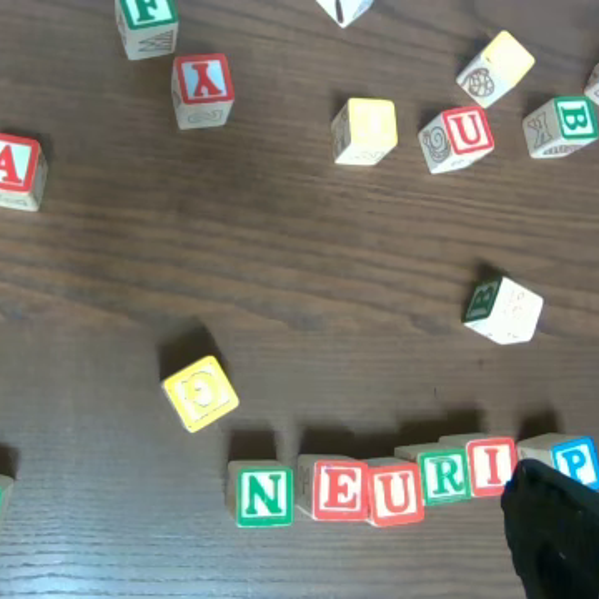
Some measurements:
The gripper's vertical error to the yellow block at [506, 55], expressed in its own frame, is 0.062 m up.
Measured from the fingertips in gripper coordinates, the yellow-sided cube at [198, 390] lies 0.020 m left, 0.091 m down and 0.158 m forward.
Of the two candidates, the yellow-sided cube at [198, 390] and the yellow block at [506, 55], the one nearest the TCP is the yellow-sided cube.
